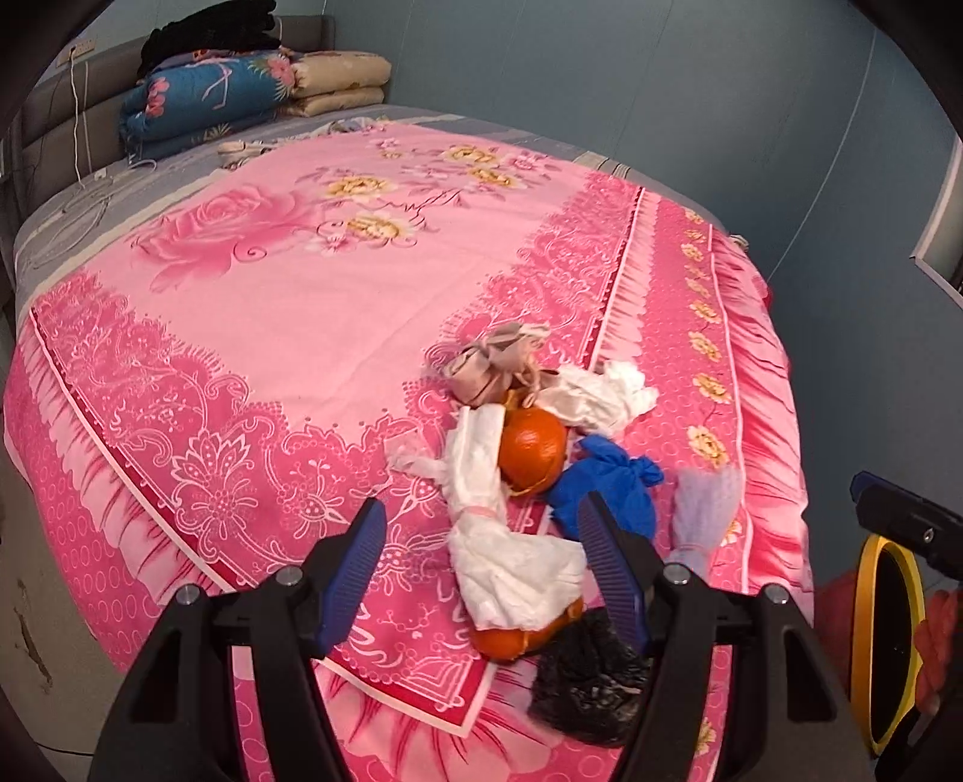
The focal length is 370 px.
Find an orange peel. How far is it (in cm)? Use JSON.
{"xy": [533, 449], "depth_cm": 21.9}
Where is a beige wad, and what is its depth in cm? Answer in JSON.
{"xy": [488, 367], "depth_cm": 25.0}
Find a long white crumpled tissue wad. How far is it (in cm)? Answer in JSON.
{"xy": [512, 572], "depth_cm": 15.7}
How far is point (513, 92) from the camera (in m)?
1.199
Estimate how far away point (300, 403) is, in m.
0.241
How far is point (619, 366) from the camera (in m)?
0.320
